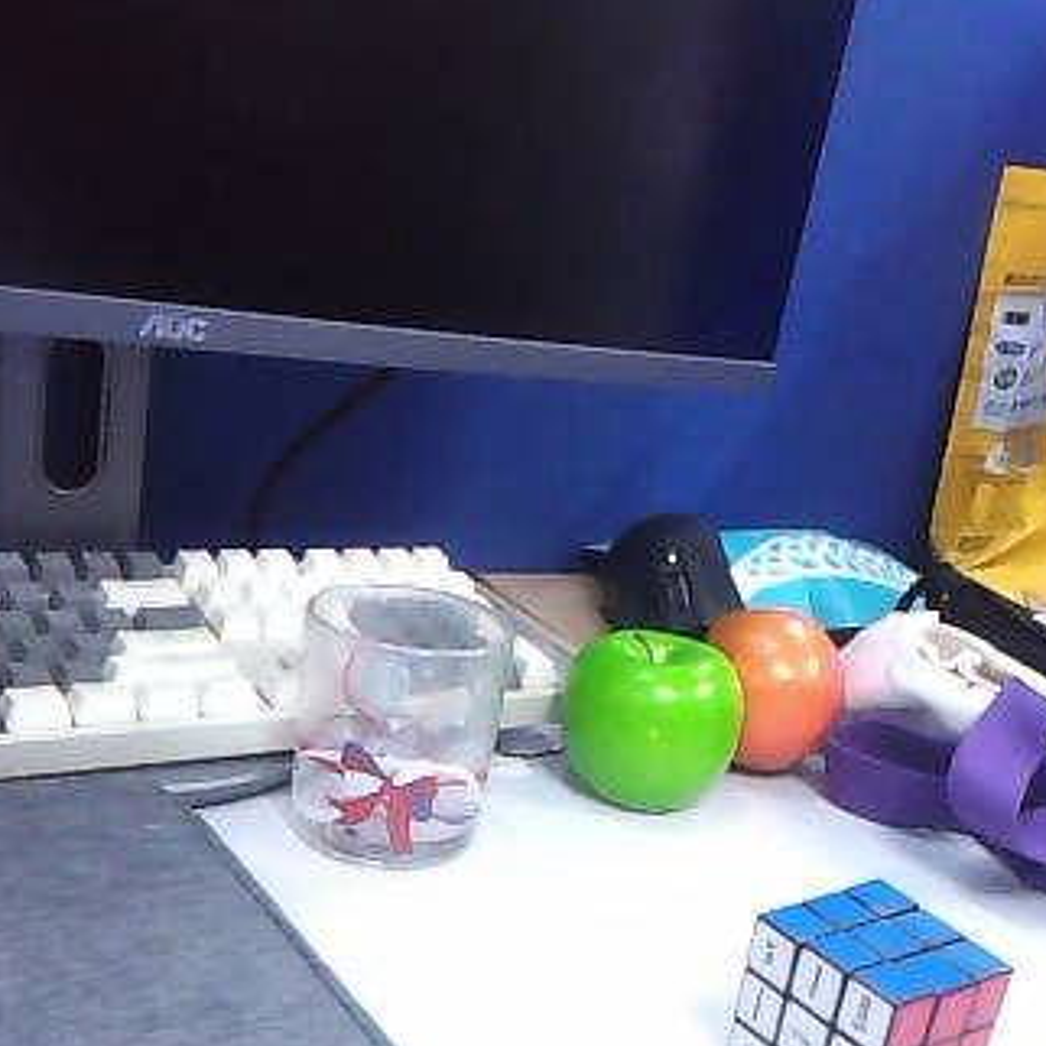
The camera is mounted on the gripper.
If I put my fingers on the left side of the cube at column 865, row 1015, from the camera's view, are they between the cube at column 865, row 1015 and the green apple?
yes

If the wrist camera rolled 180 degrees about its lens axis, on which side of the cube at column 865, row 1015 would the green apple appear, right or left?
right

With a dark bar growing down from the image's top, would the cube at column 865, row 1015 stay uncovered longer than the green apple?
yes

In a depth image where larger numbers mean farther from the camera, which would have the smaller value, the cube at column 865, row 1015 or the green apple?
the cube

